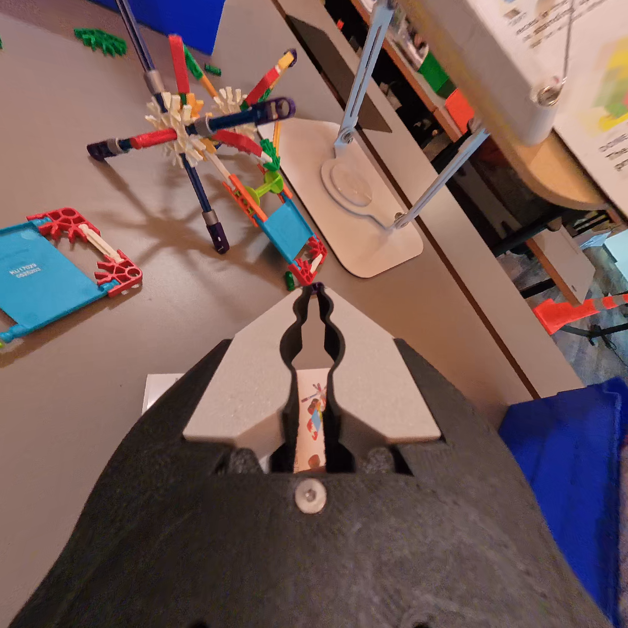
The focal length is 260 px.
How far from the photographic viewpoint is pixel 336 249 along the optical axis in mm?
277

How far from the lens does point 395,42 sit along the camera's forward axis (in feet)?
4.960

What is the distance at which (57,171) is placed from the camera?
0.176 meters

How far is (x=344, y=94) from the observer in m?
0.442

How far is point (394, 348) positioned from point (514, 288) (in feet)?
1.671

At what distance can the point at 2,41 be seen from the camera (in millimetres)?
192

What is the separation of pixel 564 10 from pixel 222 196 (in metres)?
0.266

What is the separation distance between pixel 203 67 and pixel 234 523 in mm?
411

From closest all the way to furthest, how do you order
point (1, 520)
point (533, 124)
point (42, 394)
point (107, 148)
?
1. point (1, 520)
2. point (42, 394)
3. point (533, 124)
4. point (107, 148)

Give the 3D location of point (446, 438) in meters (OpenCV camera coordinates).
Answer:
(0.032, 0.030, 0.064)

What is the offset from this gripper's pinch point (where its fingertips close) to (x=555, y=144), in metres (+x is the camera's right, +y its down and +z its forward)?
(0.152, -0.092, 0.014)

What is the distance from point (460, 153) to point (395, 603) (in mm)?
271

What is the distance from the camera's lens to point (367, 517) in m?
0.047

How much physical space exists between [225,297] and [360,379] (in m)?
0.150

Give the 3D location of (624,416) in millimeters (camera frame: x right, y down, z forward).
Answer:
(251, 83, 213)

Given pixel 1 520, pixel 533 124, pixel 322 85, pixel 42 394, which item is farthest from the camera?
pixel 322 85

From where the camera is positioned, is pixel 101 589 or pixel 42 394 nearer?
pixel 101 589

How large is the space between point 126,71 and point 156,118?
0.145 m

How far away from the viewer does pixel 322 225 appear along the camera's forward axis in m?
0.282

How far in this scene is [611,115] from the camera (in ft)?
0.522

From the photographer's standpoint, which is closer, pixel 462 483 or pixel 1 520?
pixel 462 483

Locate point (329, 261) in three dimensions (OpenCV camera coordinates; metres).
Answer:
(0.016, -0.054, 0.270)

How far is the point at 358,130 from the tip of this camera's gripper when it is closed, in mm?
392

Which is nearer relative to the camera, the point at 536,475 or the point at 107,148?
the point at 107,148

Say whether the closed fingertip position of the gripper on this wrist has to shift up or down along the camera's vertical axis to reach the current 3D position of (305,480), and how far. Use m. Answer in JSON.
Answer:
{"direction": "down", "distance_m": 0.048}

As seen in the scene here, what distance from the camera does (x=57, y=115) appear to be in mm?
191

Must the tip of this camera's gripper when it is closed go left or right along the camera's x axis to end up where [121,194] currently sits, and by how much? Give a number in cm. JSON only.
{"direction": "left", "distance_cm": 14.0}
